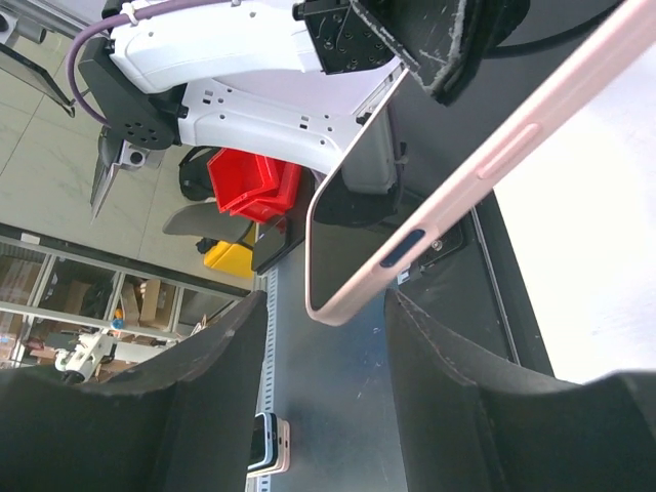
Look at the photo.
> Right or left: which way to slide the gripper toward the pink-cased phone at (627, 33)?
Right.
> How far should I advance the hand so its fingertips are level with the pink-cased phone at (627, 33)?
0.5 cm.
